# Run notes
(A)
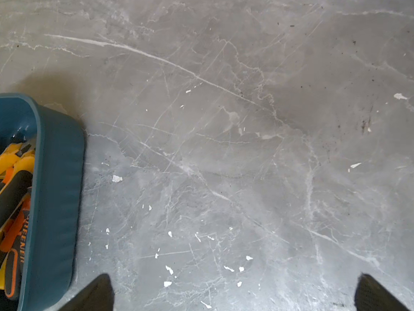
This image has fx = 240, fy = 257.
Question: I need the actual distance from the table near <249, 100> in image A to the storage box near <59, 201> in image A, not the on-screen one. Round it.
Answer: 24 cm

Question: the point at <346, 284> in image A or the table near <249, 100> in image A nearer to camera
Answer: The point at <346, 284> in image A

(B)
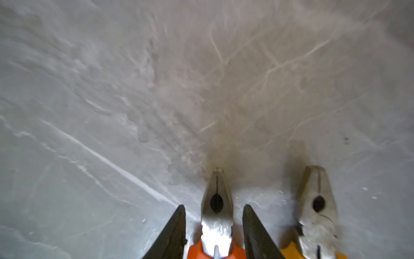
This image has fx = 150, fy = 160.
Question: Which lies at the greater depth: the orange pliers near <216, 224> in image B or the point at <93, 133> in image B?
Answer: The point at <93, 133> in image B

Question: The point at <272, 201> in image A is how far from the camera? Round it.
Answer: 23 cm

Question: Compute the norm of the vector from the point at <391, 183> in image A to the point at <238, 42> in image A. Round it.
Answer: 20 cm

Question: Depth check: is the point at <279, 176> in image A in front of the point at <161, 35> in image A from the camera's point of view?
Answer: Yes

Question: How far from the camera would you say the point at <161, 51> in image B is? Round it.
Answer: 11 cm

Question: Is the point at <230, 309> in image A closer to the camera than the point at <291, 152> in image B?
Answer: No

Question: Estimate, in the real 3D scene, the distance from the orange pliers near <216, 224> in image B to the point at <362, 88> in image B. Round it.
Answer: 14 cm

